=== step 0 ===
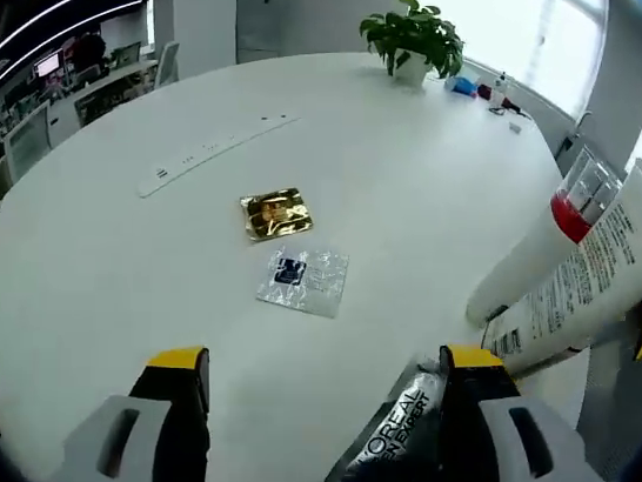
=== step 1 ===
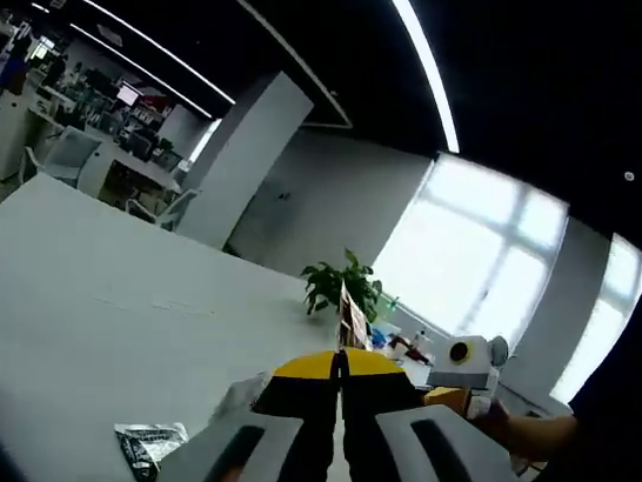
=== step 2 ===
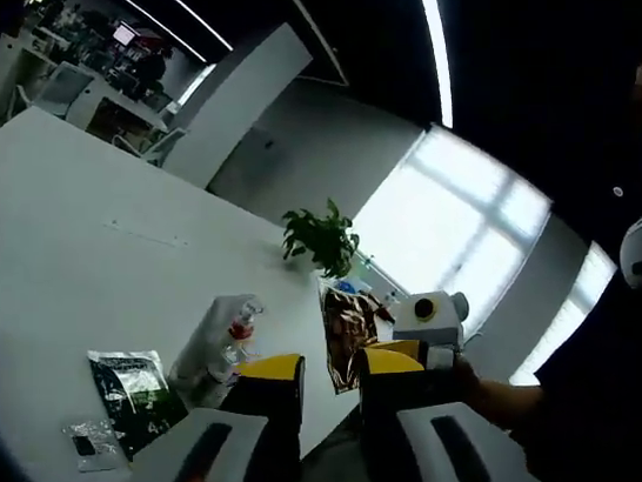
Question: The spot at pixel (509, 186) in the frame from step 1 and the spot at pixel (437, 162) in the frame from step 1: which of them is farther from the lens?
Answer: The spot at pixel (437, 162) in the frame from step 1

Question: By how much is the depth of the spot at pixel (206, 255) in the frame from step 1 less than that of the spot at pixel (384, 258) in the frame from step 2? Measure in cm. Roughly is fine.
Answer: 148 cm

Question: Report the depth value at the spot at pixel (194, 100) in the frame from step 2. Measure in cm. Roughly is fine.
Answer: About 244 cm

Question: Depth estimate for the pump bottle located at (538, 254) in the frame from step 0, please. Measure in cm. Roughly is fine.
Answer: About 11 cm

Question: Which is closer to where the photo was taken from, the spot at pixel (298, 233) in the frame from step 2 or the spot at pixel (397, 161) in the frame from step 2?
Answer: The spot at pixel (298, 233) in the frame from step 2

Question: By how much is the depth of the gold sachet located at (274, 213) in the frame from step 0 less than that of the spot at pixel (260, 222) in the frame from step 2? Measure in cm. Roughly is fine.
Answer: 123 cm

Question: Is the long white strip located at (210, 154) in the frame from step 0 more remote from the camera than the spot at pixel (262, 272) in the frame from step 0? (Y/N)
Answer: Y

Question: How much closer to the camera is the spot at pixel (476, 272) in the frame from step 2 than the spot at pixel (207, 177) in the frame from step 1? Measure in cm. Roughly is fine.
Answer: 58 cm

